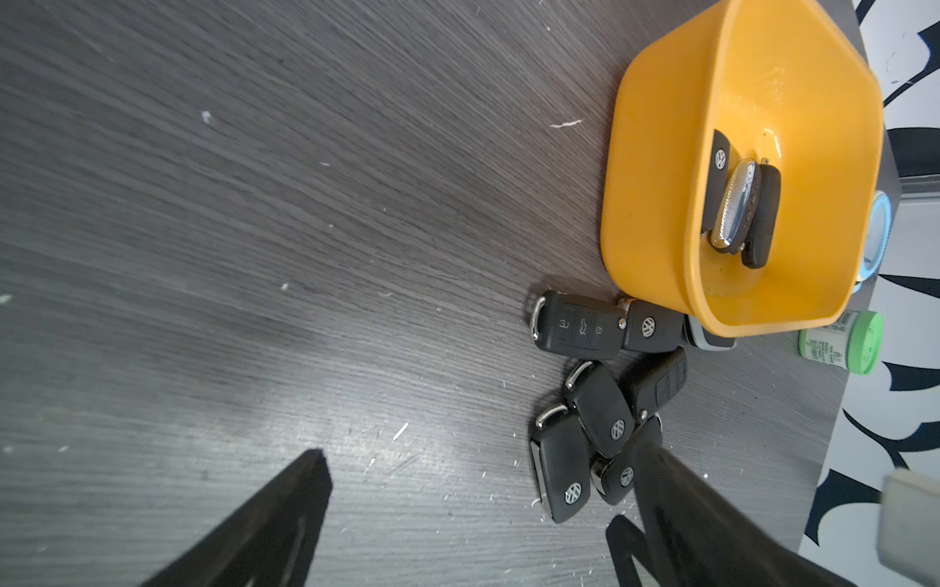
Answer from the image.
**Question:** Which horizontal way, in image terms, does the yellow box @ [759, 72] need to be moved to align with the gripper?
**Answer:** left

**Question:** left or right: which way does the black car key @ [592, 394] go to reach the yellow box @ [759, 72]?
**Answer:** right

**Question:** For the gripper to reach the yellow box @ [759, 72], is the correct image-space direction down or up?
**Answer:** up

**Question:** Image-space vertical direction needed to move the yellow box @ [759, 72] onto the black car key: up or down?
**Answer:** down

